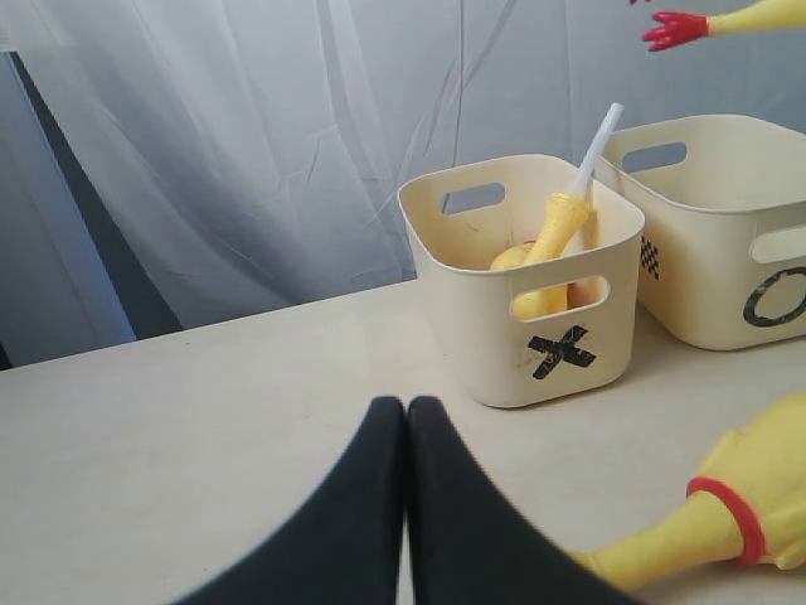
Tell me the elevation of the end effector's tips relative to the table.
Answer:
0.286 m
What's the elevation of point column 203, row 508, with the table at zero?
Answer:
0.000 m
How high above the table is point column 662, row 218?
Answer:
0.129 m
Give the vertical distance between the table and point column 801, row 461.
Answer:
0.063 m
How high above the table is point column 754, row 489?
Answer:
0.057 m
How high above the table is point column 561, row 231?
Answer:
0.114 m
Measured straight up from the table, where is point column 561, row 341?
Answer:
0.067 m
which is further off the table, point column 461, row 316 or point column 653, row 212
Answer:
Point column 653, row 212
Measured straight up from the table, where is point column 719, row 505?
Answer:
0.054 m
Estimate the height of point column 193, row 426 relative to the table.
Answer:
0.000 m
